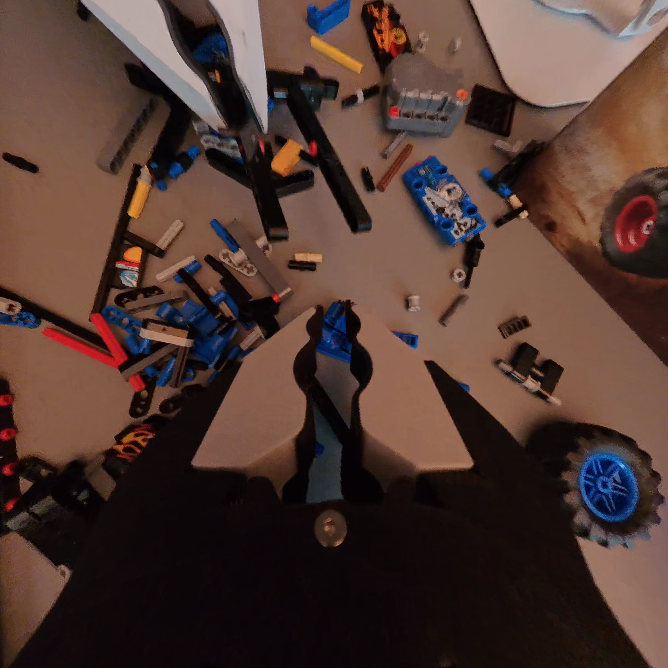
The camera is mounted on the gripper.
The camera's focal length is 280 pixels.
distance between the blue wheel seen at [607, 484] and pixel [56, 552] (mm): 255
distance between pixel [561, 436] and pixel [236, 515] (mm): 167
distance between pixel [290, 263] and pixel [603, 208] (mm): 174
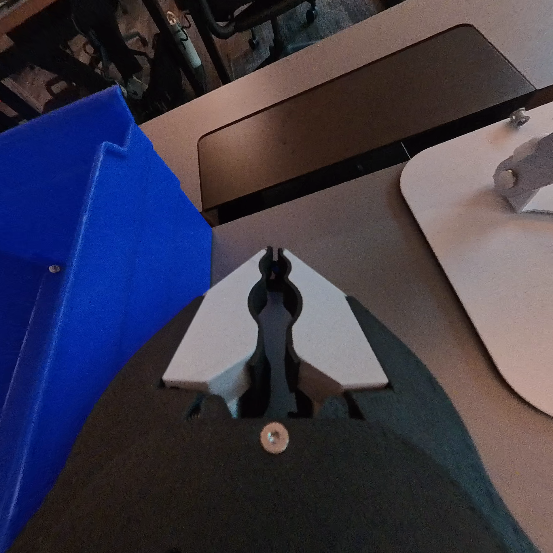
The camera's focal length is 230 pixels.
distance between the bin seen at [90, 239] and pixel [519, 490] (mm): 200
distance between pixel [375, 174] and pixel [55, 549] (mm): 207
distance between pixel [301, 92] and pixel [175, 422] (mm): 268
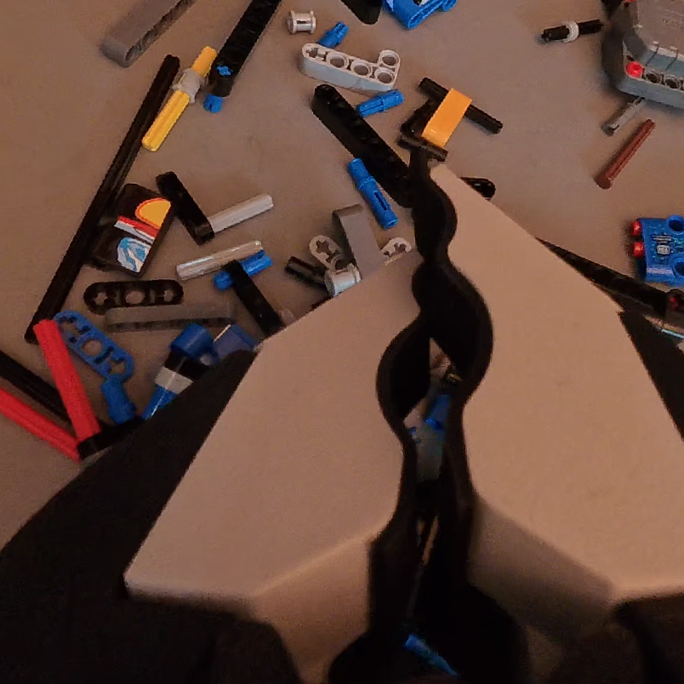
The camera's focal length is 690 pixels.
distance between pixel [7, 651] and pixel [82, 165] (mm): 157
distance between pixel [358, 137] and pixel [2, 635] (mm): 169
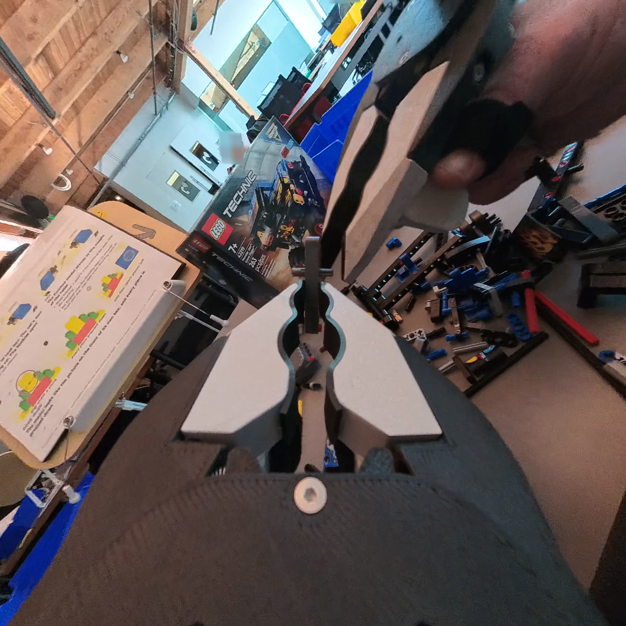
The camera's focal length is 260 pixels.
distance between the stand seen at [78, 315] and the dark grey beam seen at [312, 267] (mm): 377
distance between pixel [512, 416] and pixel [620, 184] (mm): 179
